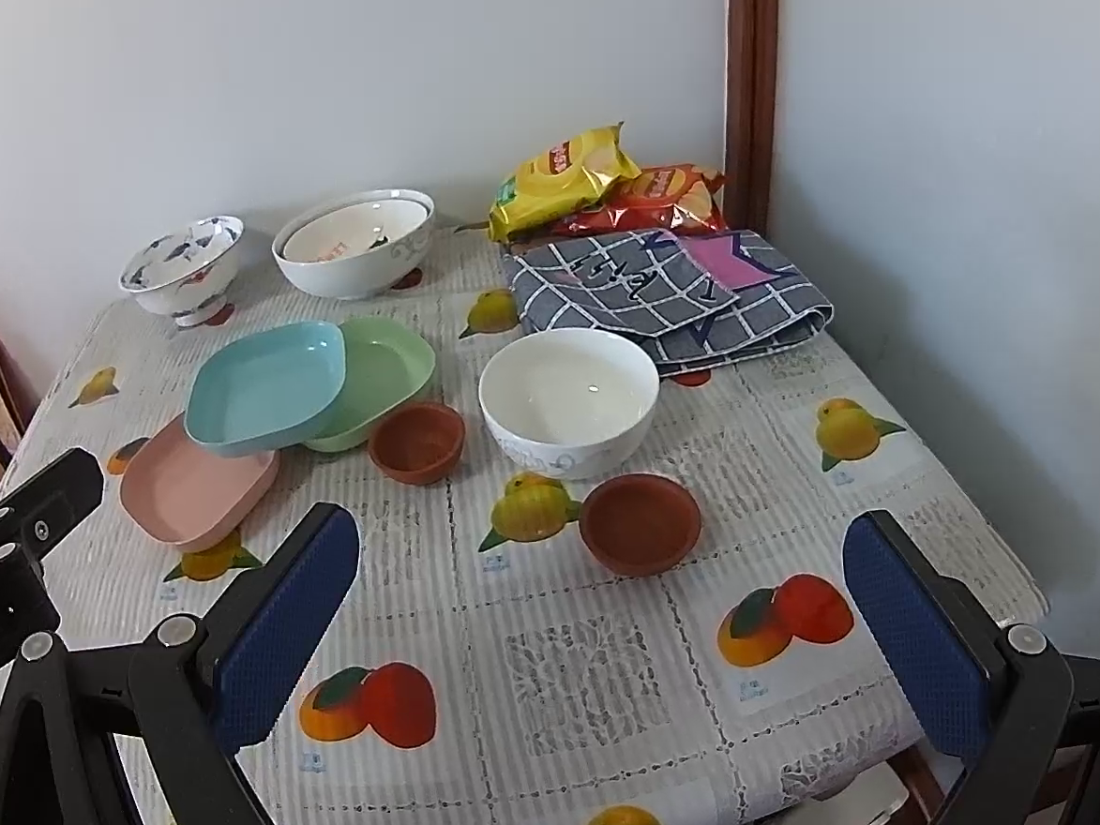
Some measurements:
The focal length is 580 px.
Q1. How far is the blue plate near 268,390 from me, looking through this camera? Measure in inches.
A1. 16.6 in

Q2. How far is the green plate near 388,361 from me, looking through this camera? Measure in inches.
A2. 19.7 in

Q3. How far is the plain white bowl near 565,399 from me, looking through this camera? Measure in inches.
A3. 16.9 in

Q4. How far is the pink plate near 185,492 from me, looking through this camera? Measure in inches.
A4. 14.5 in

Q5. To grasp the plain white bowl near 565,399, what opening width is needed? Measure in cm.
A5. 11.7 cm

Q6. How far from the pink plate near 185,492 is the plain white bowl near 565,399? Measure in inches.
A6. 12.8 in

